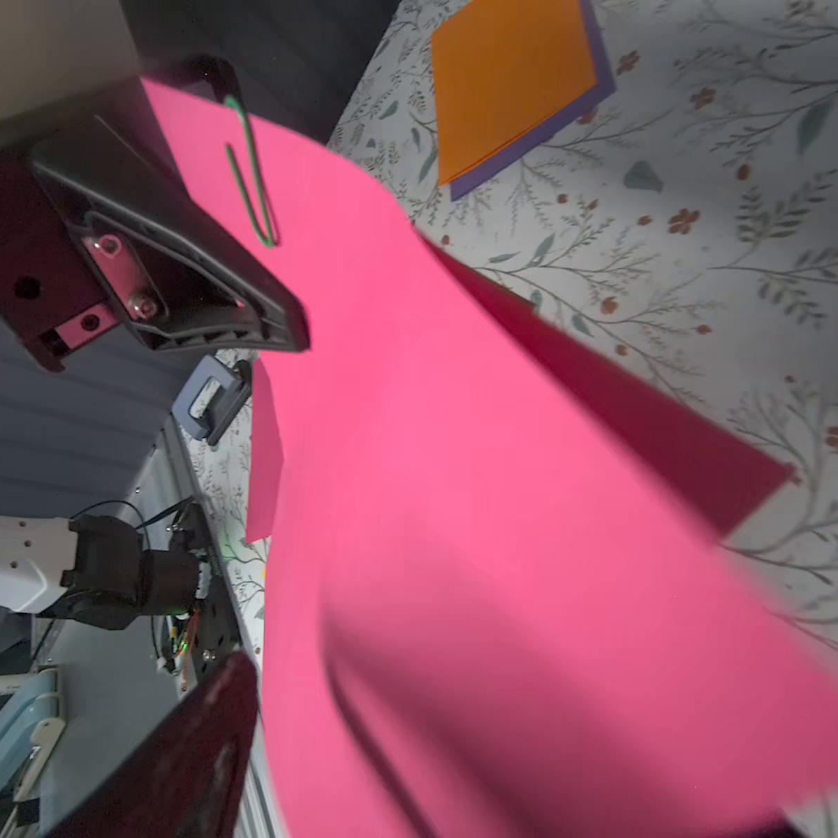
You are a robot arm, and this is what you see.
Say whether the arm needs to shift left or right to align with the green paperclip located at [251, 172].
left
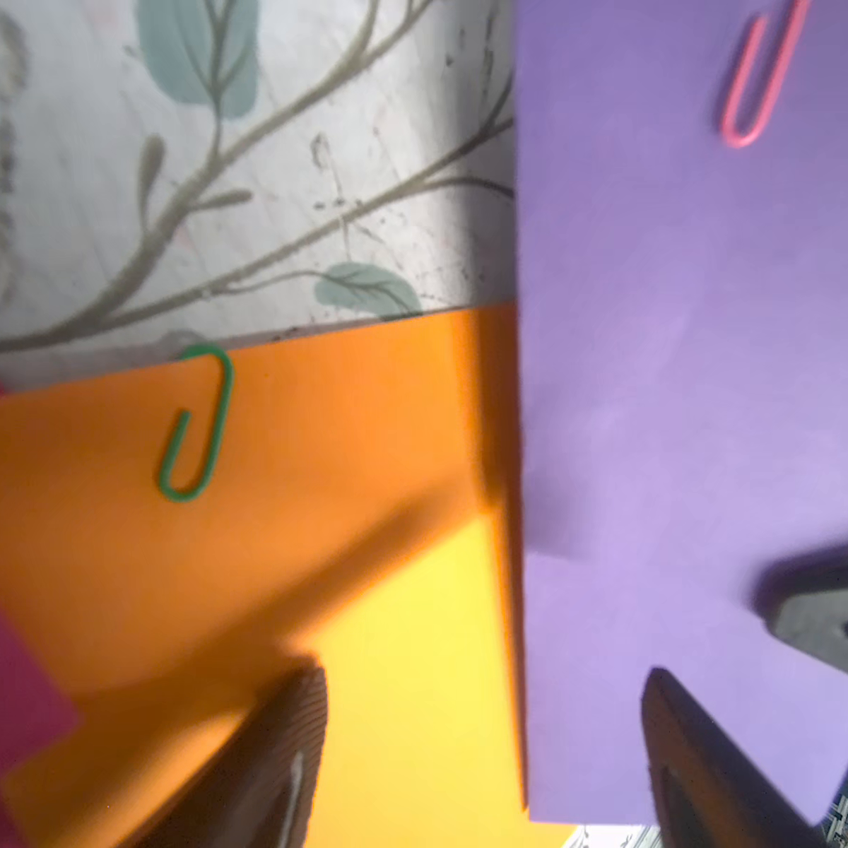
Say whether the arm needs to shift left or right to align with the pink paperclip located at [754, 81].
right
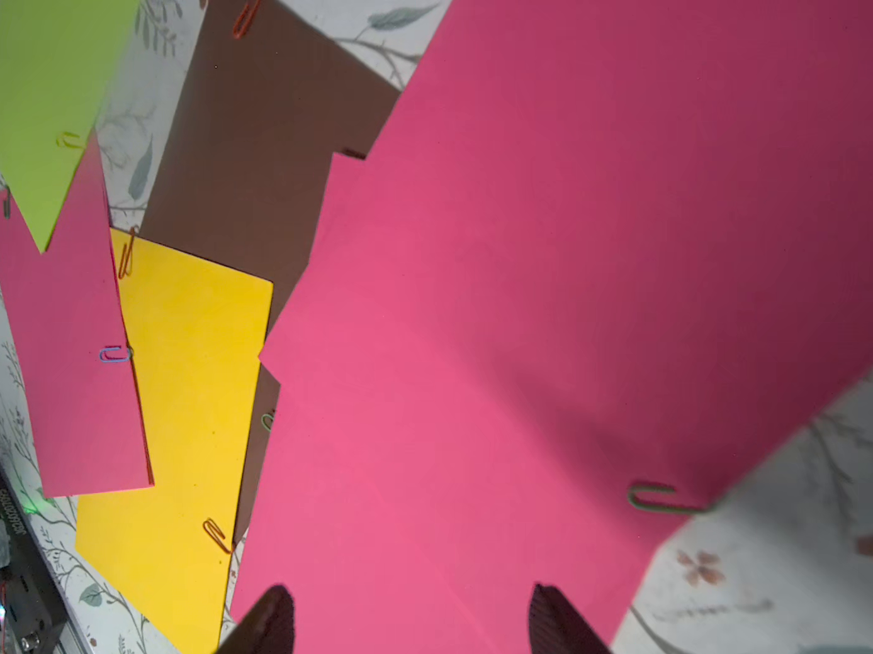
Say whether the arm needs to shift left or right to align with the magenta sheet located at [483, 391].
right
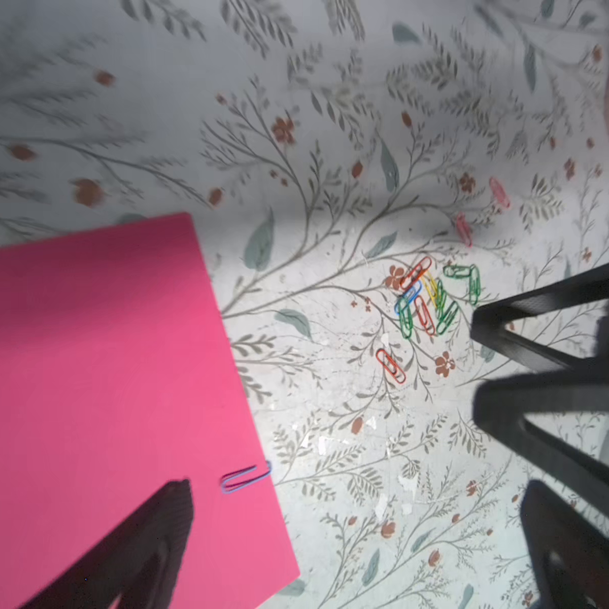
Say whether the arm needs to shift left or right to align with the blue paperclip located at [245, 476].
left
